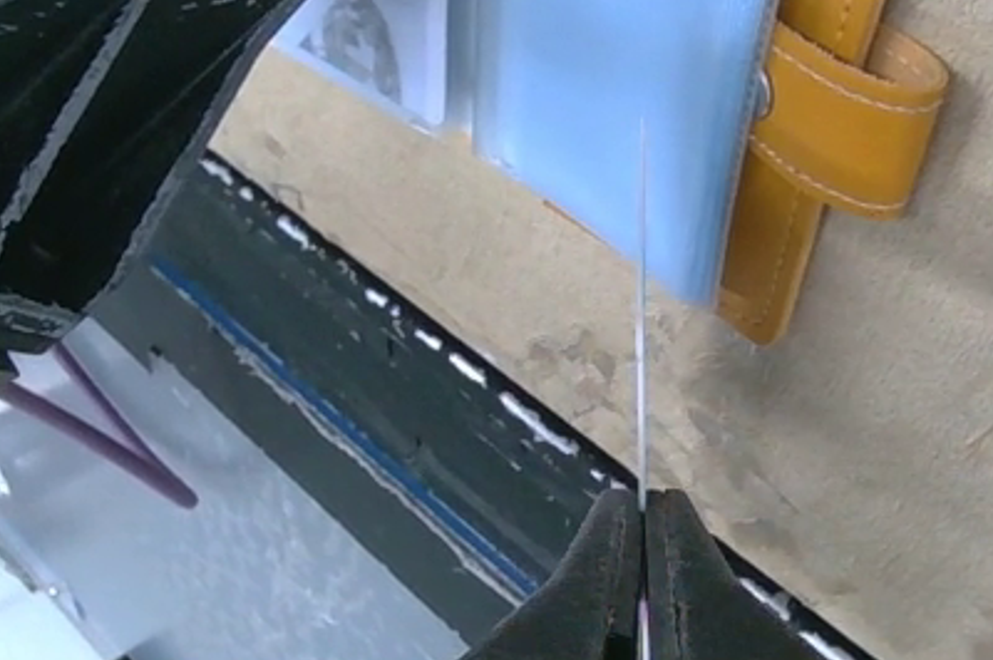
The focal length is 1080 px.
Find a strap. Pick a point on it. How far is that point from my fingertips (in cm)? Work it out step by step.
Where the fingertips would meet: pixel (644, 507), depth ≈ 15.0 cm
Strap: pixel (842, 130), depth ≈ 15.1 cm
Ahead = object depth - fingertip depth = 15.1 - 15.0 = 0.1 cm
Right of the fingertips ≈ 2.8 cm
Down from the fingertips ≈ -5.3 cm
Straight-line distance = √(ahead² + right² + down²) = √(0.1² + 2.8² + (-5.3)²) = 6.0 cm
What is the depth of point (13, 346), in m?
0.161
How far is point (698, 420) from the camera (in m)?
0.226
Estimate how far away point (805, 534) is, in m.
0.221
